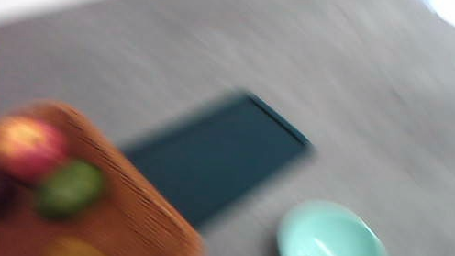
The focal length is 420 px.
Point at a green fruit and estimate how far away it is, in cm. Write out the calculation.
Position in the image: (75, 184)
Edge pixels: (55, 171), (81, 209)
Span in the image = sqrt((81 - 55)^2 + (209 - 171)^2) = 46 px
True span ≈ 5.1 cm
Distance from the camera = focal length * true span / span in the image = 420 * 5.1 / 46 = 46.6 cm
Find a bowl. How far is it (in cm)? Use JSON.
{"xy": [322, 233], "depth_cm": 53.2}
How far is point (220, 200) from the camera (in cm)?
55.8
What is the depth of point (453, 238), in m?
0.596
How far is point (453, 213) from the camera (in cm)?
62.7
